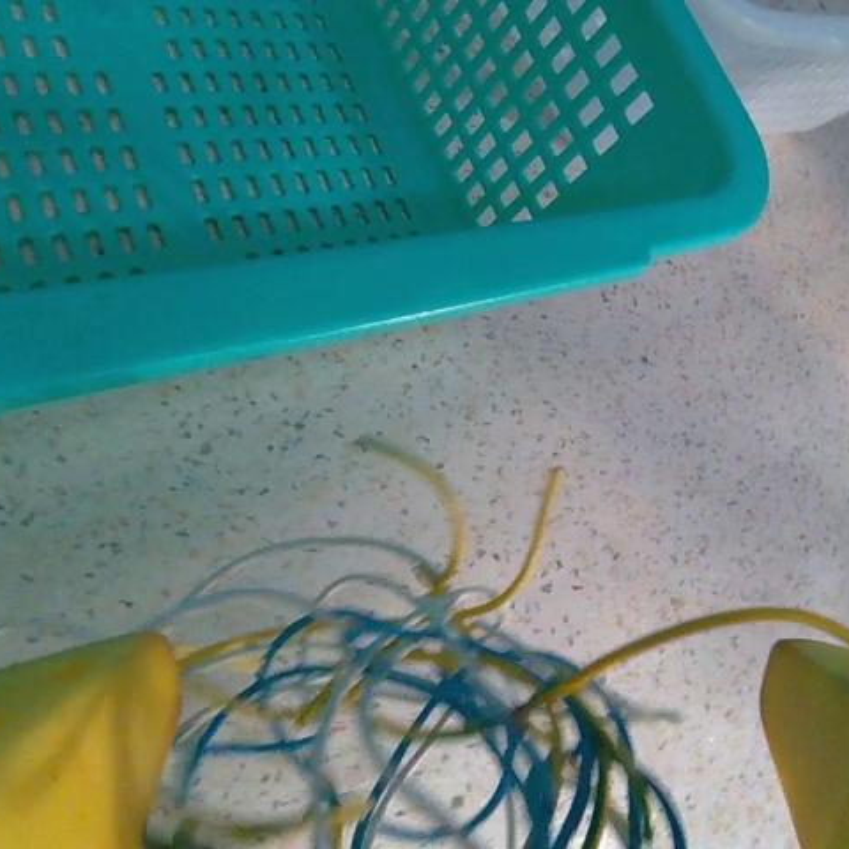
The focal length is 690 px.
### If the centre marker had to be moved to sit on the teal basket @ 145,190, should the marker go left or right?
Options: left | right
left

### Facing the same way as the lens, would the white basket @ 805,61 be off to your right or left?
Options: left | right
right

